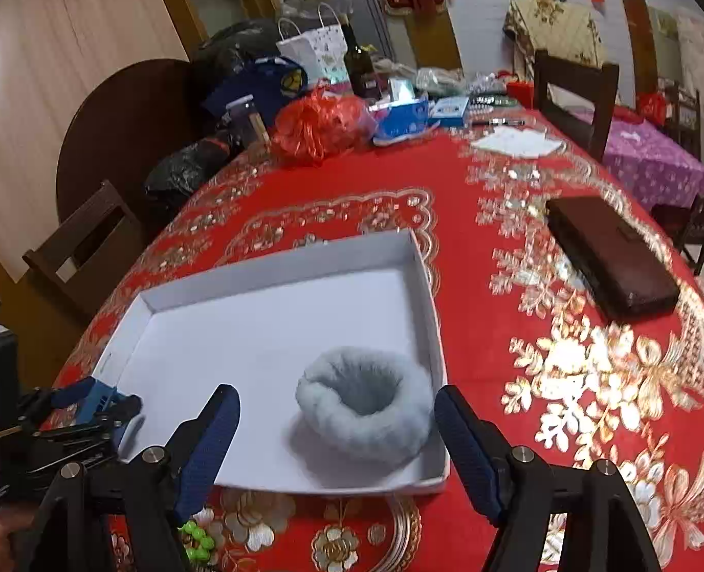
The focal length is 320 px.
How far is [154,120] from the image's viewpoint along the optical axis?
38.70 inches

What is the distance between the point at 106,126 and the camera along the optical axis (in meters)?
0.790

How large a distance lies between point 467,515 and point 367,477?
0.207 ft

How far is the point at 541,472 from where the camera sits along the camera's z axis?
0.060 metres

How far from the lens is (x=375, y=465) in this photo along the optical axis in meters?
0.163

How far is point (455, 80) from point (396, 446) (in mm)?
961

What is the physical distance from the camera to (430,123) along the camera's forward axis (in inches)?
22.67

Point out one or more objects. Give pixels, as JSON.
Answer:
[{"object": "pale grey fluffy scrunchie", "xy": [365, 408]}]

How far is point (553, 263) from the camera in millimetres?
245

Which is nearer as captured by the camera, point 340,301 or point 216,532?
point 216,532

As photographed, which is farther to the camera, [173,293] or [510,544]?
[173,293]

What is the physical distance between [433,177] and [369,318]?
26.7cm

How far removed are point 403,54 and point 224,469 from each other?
2.722m

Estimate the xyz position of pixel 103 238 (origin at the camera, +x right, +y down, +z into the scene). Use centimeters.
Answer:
(-76.8, -16.5, 75.3)

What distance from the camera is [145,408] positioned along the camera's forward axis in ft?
0.769

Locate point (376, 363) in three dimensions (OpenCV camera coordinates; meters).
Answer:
(0.014, 0.041, 0.165)

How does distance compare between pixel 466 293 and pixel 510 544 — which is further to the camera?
pixel 466 293

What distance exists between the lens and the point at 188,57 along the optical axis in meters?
1.221
